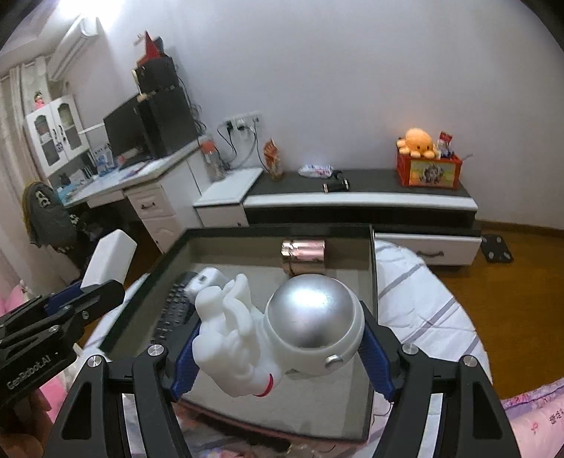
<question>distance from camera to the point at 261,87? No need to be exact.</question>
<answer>Roughly 1.09 m.</answer>
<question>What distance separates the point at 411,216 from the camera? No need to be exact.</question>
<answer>Roughly 0.94 m.</answer>
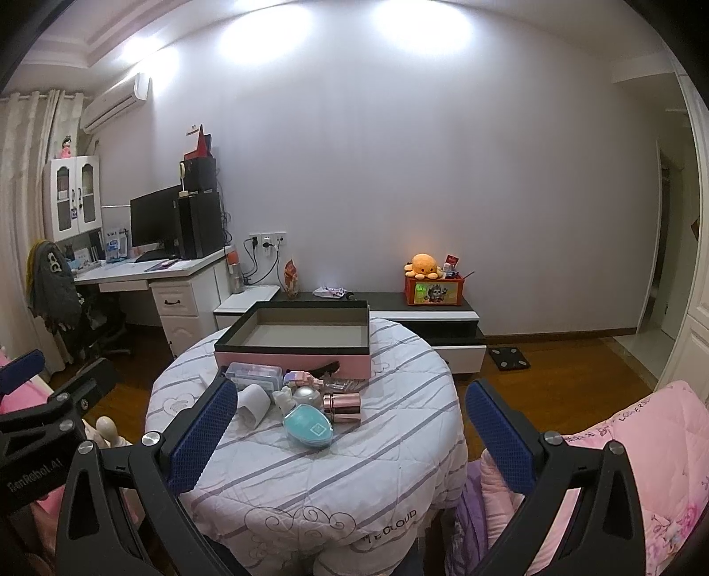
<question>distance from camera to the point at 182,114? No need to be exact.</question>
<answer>Roughly 1.31 m.</answer>
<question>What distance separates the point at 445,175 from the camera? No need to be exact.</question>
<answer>Roughly 1.45 m.</answer>
